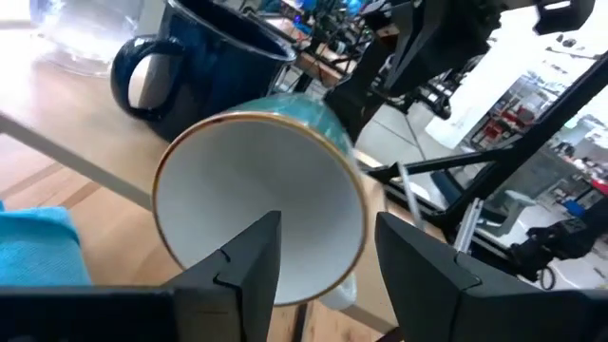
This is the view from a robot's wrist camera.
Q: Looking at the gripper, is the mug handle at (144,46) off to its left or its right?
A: left
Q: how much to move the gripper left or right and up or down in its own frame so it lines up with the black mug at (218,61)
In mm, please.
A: left 64 millimetres, up 56 millimetres
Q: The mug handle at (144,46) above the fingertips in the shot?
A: yes
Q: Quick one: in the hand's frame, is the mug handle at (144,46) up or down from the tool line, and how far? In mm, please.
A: up 64 millimetres
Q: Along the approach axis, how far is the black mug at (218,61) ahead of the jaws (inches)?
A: 4.1 inches
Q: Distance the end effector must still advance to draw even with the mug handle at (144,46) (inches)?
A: 3.6 inches
